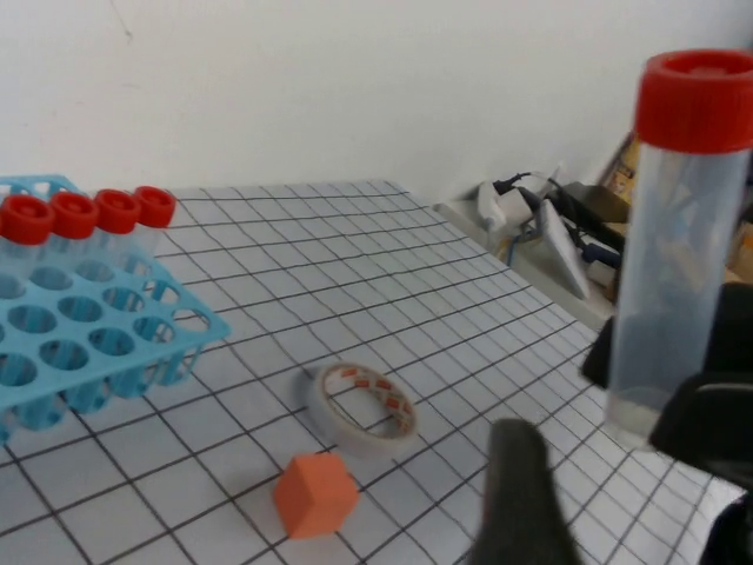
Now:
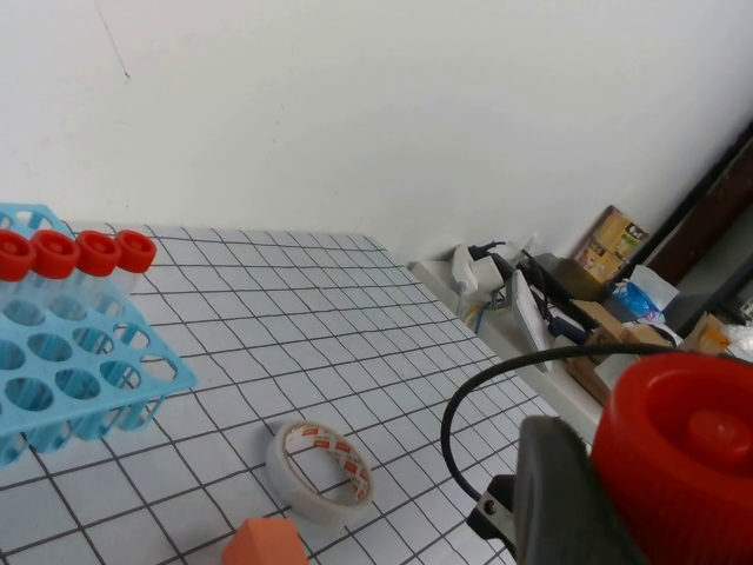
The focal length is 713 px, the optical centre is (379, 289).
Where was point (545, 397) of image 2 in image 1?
[584, 321]
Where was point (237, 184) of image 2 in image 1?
[249, 138]
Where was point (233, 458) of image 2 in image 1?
[275, 404]
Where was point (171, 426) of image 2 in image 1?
[210, 378]
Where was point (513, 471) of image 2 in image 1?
[557, 395]
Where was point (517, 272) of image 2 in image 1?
[545, 202]
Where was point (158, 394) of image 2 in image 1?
[193, 346]
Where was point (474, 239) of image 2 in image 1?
[497, 173]
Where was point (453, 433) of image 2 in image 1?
[494, 364]
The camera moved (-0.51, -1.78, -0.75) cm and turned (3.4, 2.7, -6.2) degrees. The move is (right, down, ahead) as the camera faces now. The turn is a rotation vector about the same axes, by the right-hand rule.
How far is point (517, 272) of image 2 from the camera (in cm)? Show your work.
Match in image 1: (545, 202)
Lens distortion: small
Without the rotation = (545, 202) rotated by (-3.4, -2.7, 6.2) degrees = (515, 262)
Disparity in y = 262 − 272 = -10 px
Pixels from centre = 262 − 289 = -27 px
Depth = (focal length × move down − pixels from centre × move ahead) / disparity = (713 × (-1.78) − (-27) × (-0.75)) / (-10) = (-1269.14 − 20.25) / (-10) = -1289.39 / (-10) = 128.9 cm
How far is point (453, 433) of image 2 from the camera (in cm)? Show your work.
Match in image 1: (494, 364)
Lens distortion: small
Without the rotation = (494, 364) rotated by (-3.4, -2.7, 6.2) degrees = (450, 417)
Disparity in y = 417 − 433 = -16 px
Pixels from centre = 417 − 289 = 128 px
Depth = (focal length × move down − pixels from centre × move ahead) / disparity = (713 × (-1.78) − 128 × (-0.75)) / (-16) = (-1269.14 − (-96)) / (-16) = -1173.14 / (-16) = 73.3 cm
